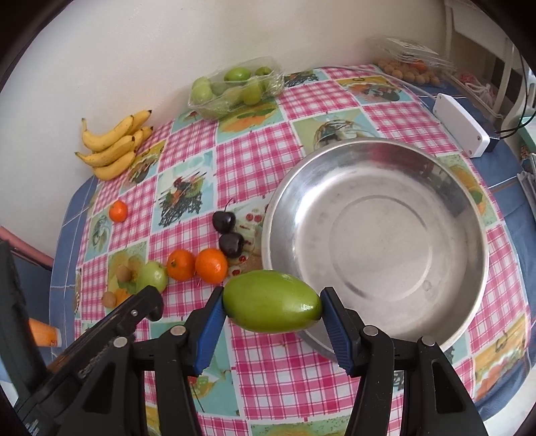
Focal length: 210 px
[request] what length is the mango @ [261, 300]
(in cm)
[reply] 5.3 centimeters
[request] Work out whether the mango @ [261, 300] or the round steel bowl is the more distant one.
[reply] the round steel bowl
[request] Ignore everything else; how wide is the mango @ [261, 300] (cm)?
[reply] 3.4 centimeters
